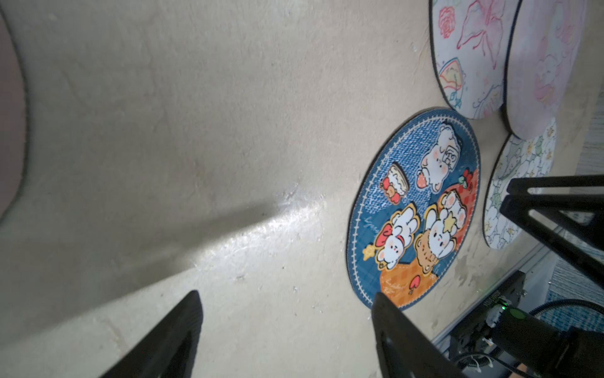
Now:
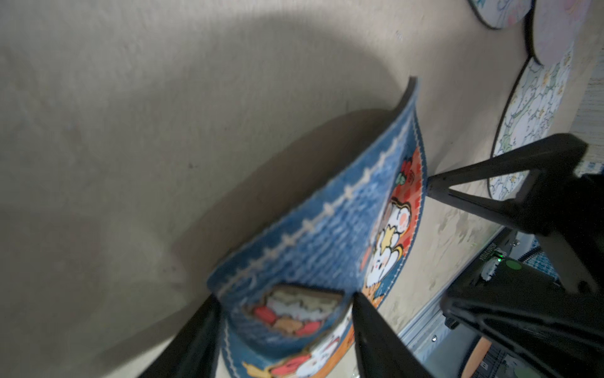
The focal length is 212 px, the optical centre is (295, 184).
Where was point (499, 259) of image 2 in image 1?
[503, 307]
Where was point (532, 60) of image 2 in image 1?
[512, 136]
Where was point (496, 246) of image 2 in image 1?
[500, 293]
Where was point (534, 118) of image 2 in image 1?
hidden
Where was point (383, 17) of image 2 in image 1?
[387, 122]
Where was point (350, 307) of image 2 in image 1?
moved
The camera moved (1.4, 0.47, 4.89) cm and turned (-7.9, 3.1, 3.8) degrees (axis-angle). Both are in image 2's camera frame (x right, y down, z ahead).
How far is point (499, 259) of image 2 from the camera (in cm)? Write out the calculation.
Match in image 1: (503, 307)
Lens distortion: small, but non-square pixels can throw off triangulation
Depth by eye ≈ 30.5 cm
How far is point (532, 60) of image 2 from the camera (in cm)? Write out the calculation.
Match in image 1: (512, 136)
Lens distortion: small, but non-square pixels can throw off triangulation
Depth by eye ≈ 18.2 cm
